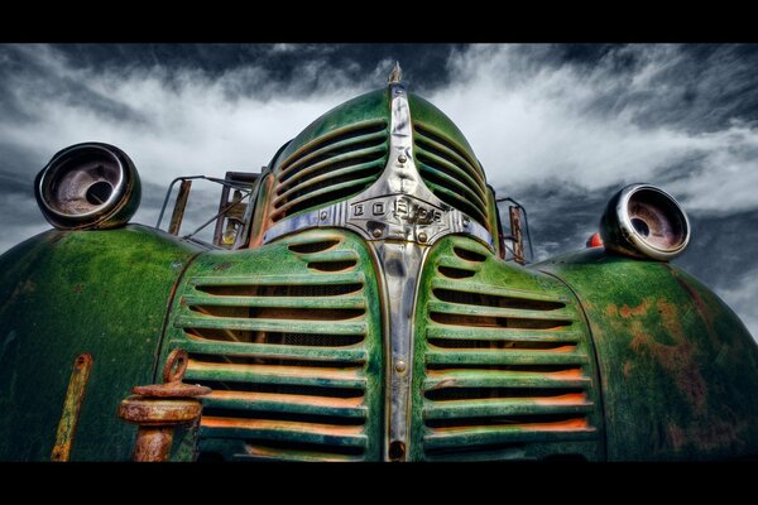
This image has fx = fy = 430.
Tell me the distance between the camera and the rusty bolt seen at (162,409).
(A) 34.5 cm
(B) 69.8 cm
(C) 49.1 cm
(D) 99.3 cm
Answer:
(C)
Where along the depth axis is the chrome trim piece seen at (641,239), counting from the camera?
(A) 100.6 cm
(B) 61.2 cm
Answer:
(A)
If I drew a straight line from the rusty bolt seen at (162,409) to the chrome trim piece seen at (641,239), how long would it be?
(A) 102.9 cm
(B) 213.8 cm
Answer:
(A)
